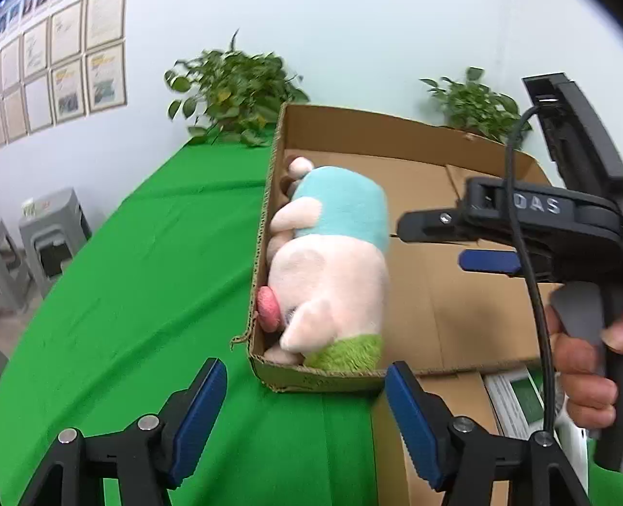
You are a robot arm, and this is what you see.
(1) Pixel <180, 429> from pixel <104, 343>, distance, in centimetres? Roughly is fine. Write numbers in words.
Solution: twenty-five centimetres
(2) Give me the range from the camera to pixel <122, 139>. I need it in centimetres. Roughly is fine. Write numbers in words.
Solution: one hundred six centimetres
(3) Which has more distance from the camera: pixel <156, 344> or pixel <180, 429>?
Solution: pixel <156, 344>
